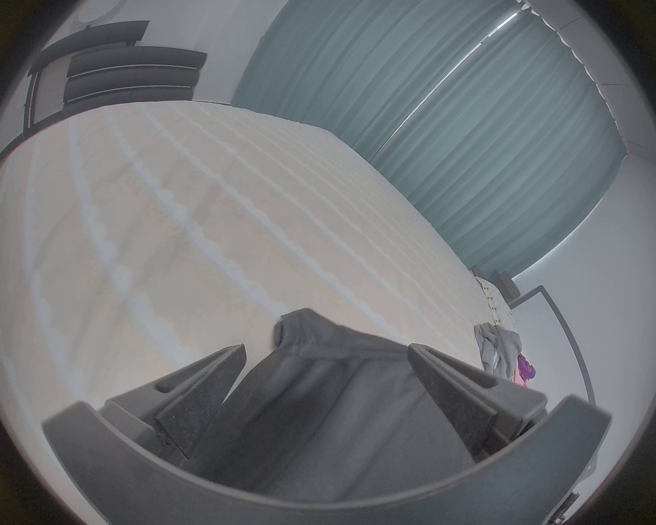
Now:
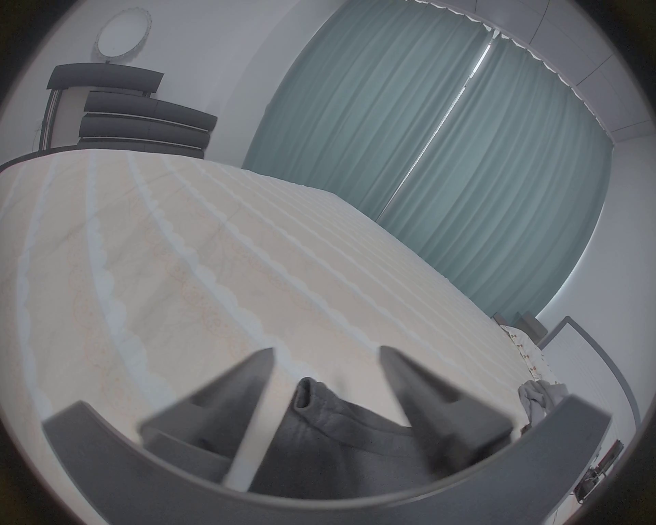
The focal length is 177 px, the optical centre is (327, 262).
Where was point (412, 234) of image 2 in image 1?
[405, 177]
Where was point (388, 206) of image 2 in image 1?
[384, 148]
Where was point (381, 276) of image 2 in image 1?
[360, 204]
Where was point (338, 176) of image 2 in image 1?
[335, 112]
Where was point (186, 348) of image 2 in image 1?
[227, 227]
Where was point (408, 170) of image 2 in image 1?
[408, 113]
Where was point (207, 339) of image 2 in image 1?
[239, 223]
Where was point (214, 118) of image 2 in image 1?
[203, 55]
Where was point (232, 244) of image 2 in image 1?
[245, 171]
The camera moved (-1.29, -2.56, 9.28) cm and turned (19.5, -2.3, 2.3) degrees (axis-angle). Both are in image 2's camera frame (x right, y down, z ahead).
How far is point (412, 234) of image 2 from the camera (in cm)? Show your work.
Match in image 1: (405, 177)
Lens distortion: too large to triangulate
Depth ~ 127.4 cm
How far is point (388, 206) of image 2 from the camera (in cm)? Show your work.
Match in image 1: (384, 148)
Lens distortion: too large to triangulate
Depth ~ 129.9 cm
